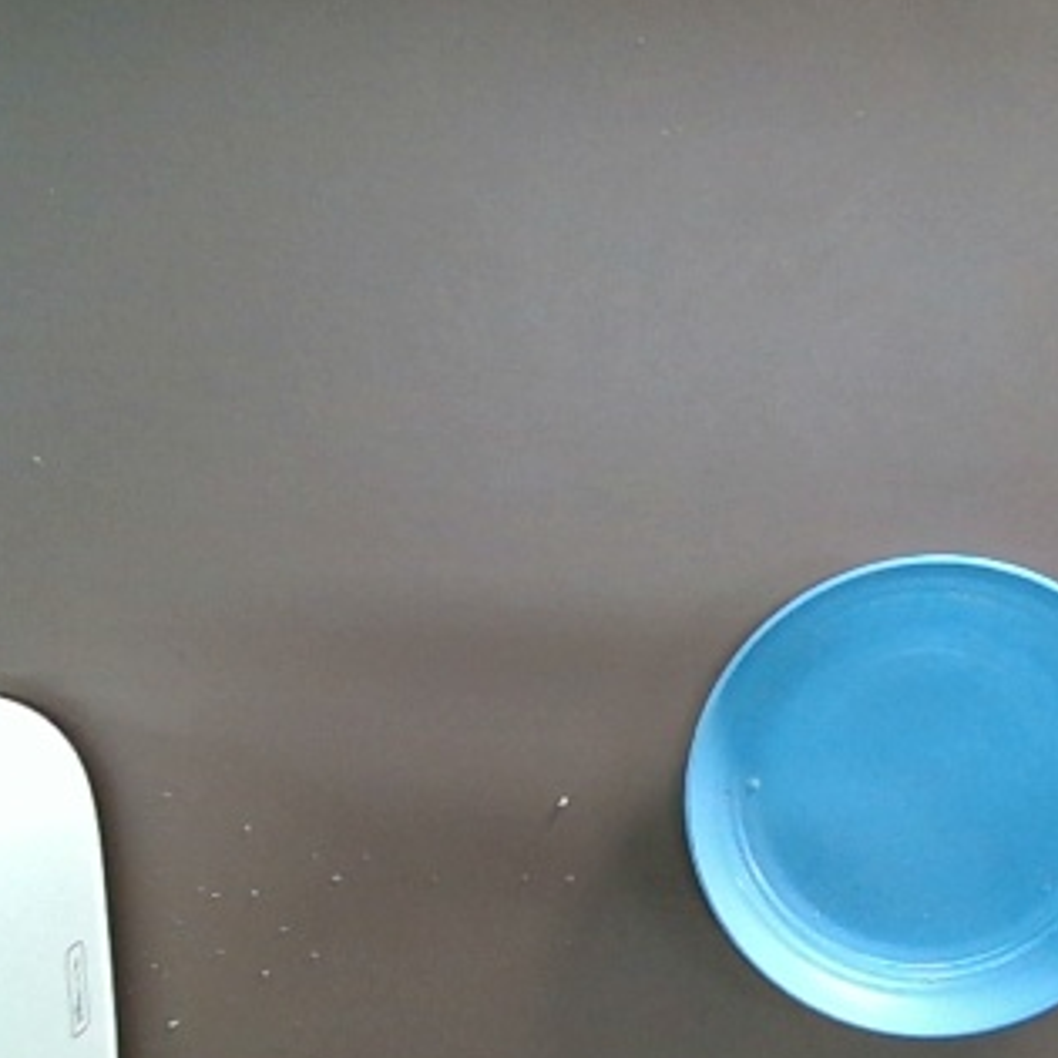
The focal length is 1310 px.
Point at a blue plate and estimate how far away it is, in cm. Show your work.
Position in the image: (935, 777)
Endpoints: (935, 555), (935, 1036)
Size in the image = 1036 - 555 = 481 px
Actual size ≈ 19.7 cm
Depth = focal length * actual size / size in the image = 1310 * 19.7 / 481 = 53.7 cm
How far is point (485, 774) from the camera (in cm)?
54.6
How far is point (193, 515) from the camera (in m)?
0.533
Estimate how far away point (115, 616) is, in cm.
54.0
